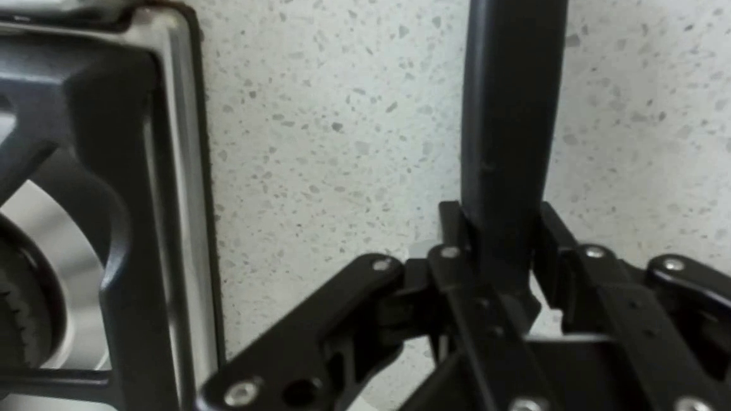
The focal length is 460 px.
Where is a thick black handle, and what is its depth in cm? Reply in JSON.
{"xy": [518, 10], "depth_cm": 12.6}
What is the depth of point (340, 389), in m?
0.099
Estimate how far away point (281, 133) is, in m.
0.178
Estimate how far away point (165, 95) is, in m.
0.164
